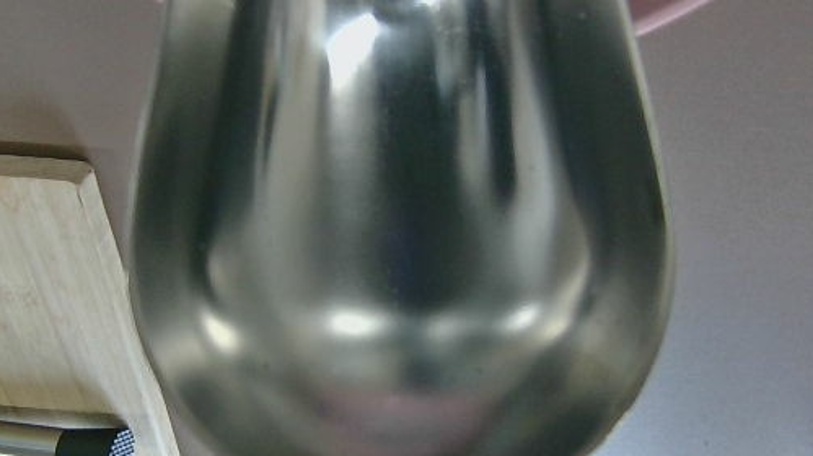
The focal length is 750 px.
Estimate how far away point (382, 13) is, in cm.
13.1
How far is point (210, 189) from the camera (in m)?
0.136
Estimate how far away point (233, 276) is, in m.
0.134
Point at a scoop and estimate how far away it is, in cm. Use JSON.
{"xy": [403, 261], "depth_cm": 12.9}
